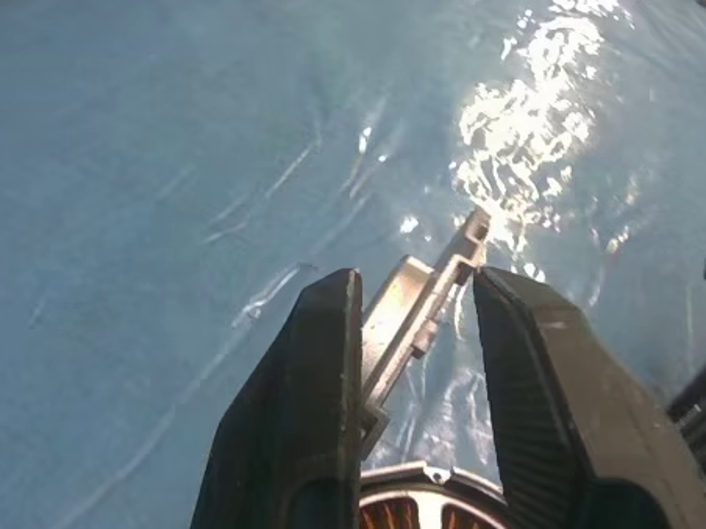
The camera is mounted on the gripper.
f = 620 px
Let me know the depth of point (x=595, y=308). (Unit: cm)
27.8 cm

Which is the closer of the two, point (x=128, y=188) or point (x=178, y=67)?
point (x=128, y=188)

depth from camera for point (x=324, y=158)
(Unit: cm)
31.1 cm

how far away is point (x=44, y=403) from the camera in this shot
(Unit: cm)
19.5 cm

